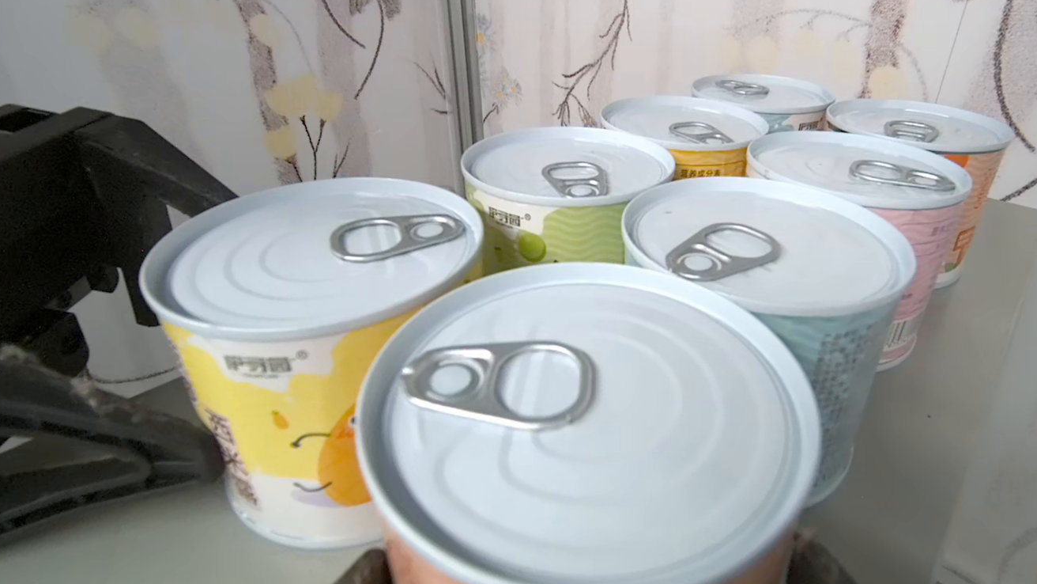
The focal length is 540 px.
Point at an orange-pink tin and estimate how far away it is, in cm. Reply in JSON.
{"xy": [588, 413], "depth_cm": 8.9}
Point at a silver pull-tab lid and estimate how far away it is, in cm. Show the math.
Pixel: (477, 403)
Edges: (402, 385), (594, 385)
Span in the image = 594 - 402 = 192 px
Physical span ≈ 3.3 cm
Depth = focal length × physical span / span in the image = 540 × 3.3 / 192 = 9.3 cm
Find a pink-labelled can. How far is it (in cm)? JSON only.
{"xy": [894, 179], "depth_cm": 18.7}
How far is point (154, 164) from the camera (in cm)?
16.5
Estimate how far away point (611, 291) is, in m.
0.120
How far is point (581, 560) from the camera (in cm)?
6.7
